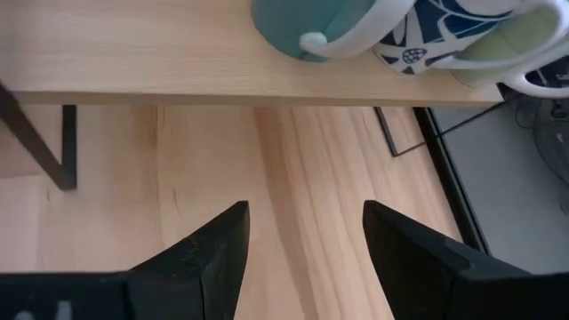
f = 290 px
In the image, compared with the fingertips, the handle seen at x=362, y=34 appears higher.
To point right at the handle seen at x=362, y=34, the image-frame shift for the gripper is up.
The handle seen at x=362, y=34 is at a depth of 5in.
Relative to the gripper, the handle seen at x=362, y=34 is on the right.
